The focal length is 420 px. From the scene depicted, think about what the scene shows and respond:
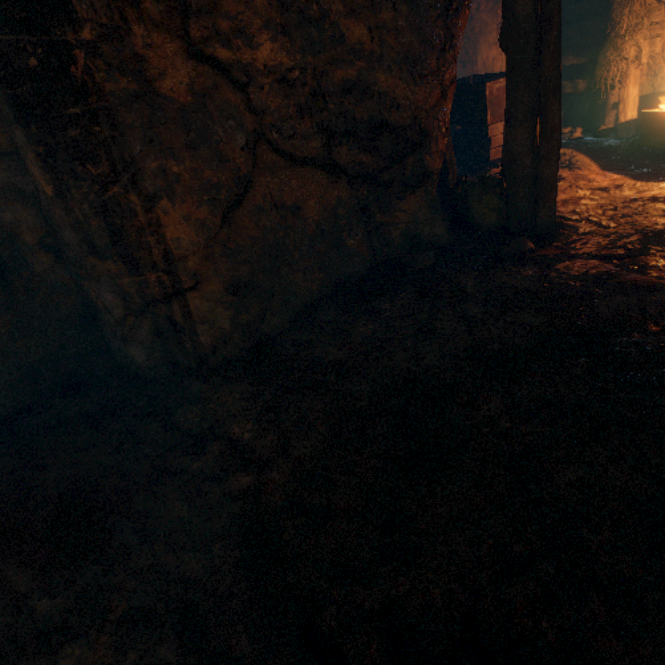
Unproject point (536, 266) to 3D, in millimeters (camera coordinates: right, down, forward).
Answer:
(2116, -705, 4372)

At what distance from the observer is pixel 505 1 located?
3.92 metres

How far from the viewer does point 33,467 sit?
3.31m

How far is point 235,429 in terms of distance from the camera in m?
3.36

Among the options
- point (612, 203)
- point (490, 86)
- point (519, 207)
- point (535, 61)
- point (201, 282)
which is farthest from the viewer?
point (490, 86)

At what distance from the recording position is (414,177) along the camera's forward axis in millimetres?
4844

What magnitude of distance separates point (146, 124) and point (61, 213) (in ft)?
3.34

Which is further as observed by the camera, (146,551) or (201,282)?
(201,282)

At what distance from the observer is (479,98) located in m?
7.06

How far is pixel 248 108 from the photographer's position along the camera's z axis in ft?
11.9

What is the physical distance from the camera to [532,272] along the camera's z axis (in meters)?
4.26

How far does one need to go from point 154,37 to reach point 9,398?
3717mm

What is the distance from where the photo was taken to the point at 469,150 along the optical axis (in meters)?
7.97

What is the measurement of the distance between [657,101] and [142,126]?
30.6ft

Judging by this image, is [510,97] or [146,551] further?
[510,97]

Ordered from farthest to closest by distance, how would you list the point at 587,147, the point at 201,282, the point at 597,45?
1. the point at 597,45
2. the point at 587,147
3. the point at 201,282

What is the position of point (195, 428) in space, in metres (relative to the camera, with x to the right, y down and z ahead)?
(-1.10, 0.75, 3.49)

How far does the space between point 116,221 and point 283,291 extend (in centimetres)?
163

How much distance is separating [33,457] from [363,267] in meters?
3.70

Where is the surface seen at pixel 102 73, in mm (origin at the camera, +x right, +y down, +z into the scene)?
(-1705, -1929, 2990)

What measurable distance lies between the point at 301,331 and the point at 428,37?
319cm

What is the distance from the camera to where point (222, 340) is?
12.8 ft

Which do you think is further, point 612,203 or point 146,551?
point 612,203
